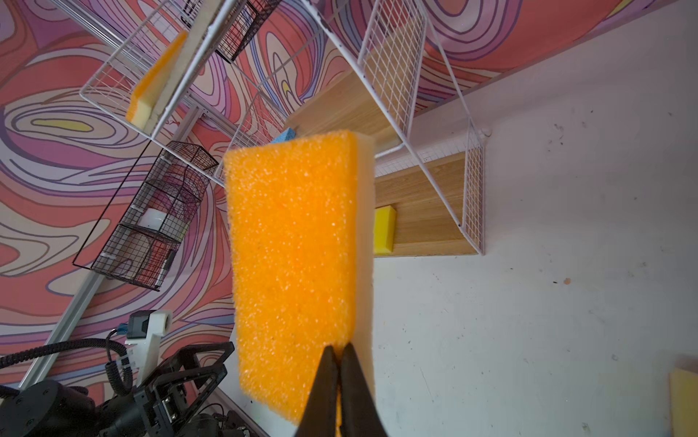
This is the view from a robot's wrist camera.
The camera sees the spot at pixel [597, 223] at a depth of 29.7 centimeters.
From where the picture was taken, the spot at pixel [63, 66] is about 61.9 centimeters away.
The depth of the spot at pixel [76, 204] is 60.8 centimeters.
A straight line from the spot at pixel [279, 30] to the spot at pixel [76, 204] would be 64.0 centimeters long.
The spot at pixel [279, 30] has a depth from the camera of 57.6 centimeters.
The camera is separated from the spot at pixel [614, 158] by 31.3 centimeters.
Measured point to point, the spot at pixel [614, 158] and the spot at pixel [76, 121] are 107.9 centimeters apart.
